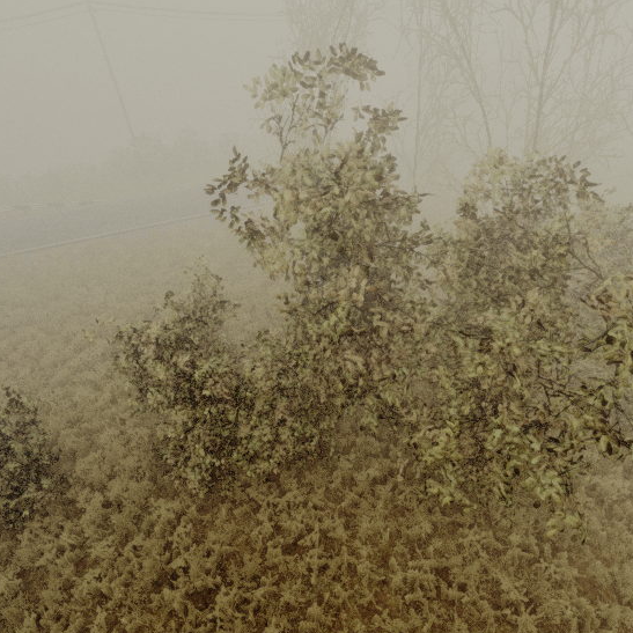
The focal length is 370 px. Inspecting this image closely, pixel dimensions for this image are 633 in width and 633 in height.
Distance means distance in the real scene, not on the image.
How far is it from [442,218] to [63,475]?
19.7 metres

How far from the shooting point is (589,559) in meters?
6.80

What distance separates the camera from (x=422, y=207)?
22.6 m

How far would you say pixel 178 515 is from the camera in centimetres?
823

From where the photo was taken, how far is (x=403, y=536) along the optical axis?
7296 millimetres

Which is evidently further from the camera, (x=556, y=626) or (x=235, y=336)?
(x=235, y=336)

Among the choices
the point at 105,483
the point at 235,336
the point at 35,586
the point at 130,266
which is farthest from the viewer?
the point at 130,266

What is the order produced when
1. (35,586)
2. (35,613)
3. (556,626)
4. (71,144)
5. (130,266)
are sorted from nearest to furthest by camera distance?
(556,626)
(35,613)
(35,586)
(130,266)
(71,144)

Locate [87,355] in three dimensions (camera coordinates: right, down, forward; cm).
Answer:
(-778, 136, 1264)

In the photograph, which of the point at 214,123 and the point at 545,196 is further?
the point at 214,123

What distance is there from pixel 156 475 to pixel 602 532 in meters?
9.66

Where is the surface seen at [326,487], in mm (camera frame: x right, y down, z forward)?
(248, 4001, 8466)

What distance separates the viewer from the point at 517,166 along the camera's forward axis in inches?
243

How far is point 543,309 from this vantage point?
5.25 meters

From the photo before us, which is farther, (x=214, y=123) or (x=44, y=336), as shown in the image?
(x=214, y=123)

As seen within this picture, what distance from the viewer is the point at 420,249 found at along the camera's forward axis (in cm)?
1751

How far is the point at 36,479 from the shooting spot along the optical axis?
811 cm

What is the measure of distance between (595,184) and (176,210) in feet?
80.7

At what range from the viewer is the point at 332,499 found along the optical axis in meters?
8.22

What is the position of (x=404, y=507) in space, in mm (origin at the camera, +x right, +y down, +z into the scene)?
(1933, 4196, 7930)
